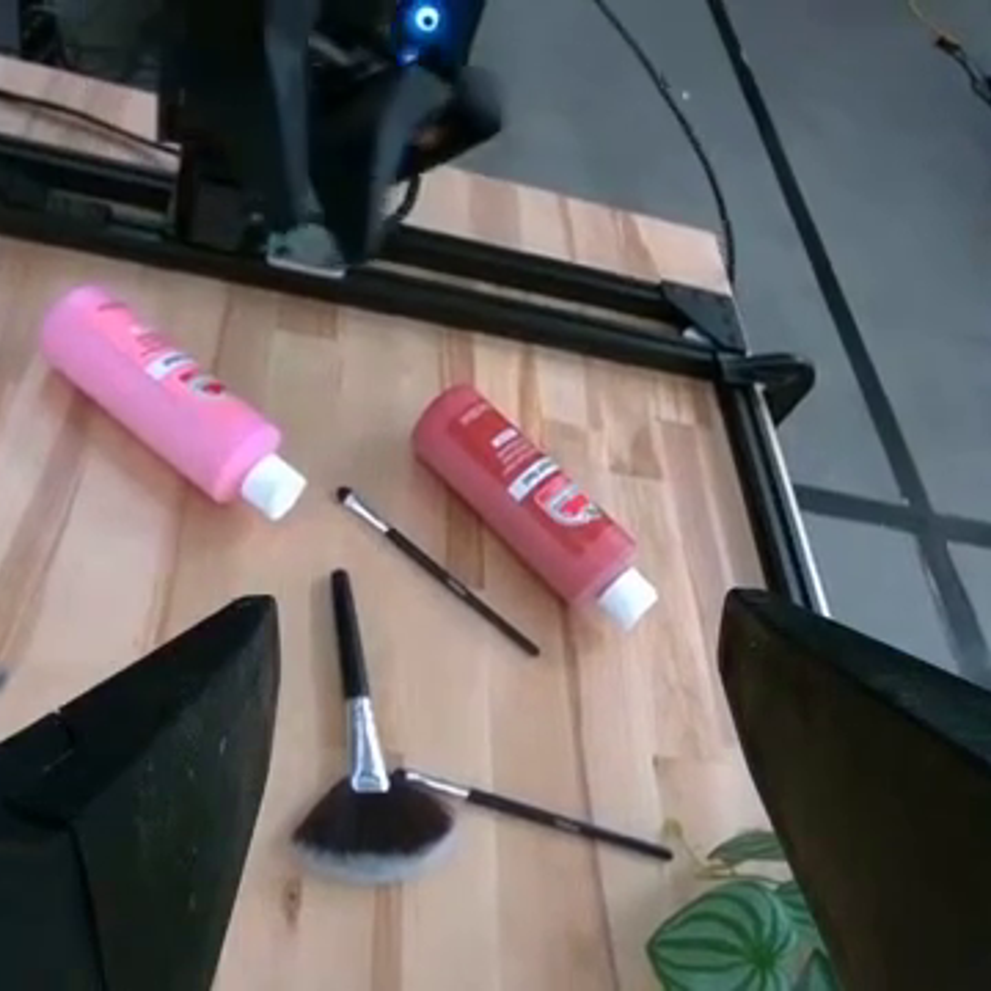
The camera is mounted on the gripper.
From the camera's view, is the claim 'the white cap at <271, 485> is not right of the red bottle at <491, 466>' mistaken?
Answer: no
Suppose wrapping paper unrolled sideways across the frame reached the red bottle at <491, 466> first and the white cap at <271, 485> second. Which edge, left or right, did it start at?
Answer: right
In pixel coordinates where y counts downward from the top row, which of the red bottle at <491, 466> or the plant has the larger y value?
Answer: the plant
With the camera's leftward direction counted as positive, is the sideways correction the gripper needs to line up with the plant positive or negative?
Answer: negative
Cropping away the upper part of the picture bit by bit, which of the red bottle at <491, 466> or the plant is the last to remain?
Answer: the plant
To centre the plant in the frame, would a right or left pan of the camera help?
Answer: right
